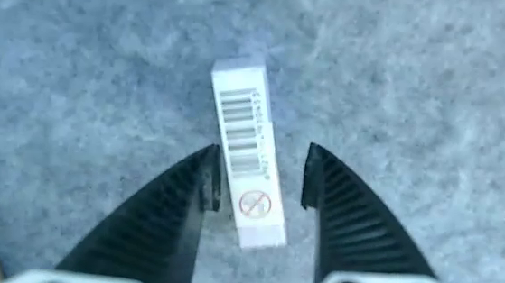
Operator: Please report the distance between the lens and the small white eraser. Tell me briefly.
Robot: Close to 12.5 centimeters.
Operator: Please, the length of the small white eraser? Tell me briefly.
Robot: Somewhere around 6.3 centimeters.
Operator: Tell me the width of the small white eraser in the real world. Tell me briefly.
Robot: Probably around 1.6 centimeters.
